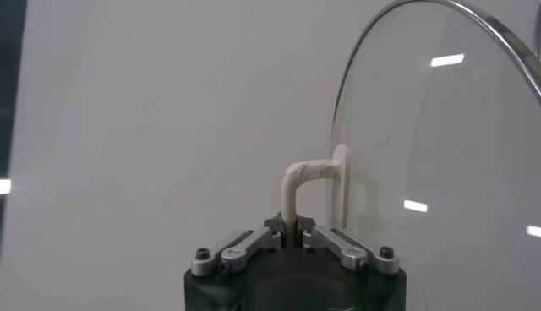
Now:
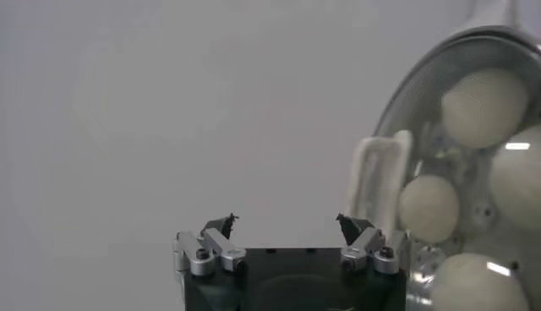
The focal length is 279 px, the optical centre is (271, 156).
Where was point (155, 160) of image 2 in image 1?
[273, 69]
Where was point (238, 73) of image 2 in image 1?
out of view
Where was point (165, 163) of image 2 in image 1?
[282, 71]
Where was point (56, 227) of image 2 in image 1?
[191, 137]
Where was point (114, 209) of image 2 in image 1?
[238, 118]
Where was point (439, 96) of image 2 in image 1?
out of view
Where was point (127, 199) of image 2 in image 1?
[249, 109]
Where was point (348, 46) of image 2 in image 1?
out of view
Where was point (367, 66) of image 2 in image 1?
out of view
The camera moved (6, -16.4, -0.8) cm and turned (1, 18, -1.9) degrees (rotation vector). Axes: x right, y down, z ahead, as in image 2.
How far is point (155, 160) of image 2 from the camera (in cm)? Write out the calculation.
In image 1: (273, 69)
Lens distortion: small
With the camera's turn undone = (273, 69) rotated by (-1, -18, 1.9) degrees = (186, 69)
Parallax in y = 69 - 160 = -91 px
Pixels from centre = 69 - 156 = -87 px
Depth = (focal length × move down - pixels from centre × move ahead) / parallax = (279 × (-16.4) - (-87) × (-0.8)) / (-91) = (-4575.6 - 69.6) / (-91) = -4645.2 / (-91) = 51.0 cm
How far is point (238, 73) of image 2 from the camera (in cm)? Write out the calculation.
In image 1: out of view, so can't triangulate
Depth ≈ 54.5 cm
